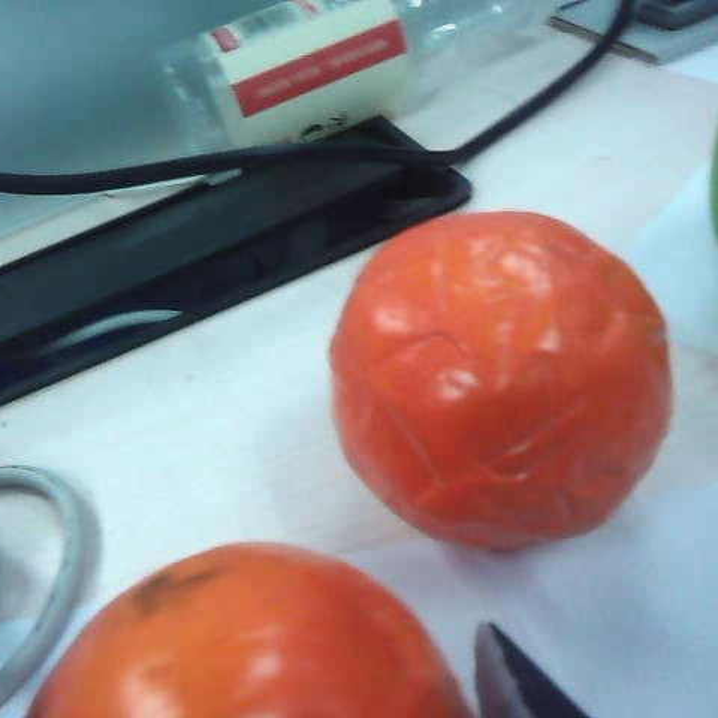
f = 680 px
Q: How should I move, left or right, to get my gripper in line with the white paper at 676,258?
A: right
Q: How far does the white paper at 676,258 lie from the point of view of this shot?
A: 22.1 cm
